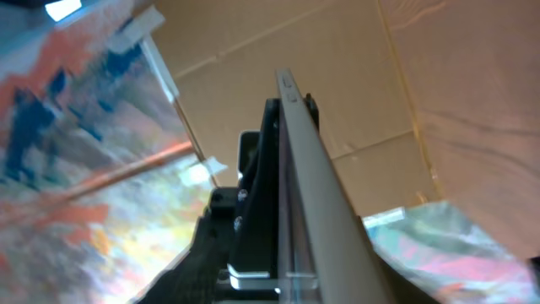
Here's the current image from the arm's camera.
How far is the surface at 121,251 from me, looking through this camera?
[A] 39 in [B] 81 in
[A] 39 in
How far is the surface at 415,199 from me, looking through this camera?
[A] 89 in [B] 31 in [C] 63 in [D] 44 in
[B] 31 in
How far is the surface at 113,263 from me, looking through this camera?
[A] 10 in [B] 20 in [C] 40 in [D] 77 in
[C] 40 in
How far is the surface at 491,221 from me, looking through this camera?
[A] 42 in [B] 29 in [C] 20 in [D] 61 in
[C] 20 in
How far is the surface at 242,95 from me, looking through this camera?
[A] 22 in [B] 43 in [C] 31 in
[C] 31 in
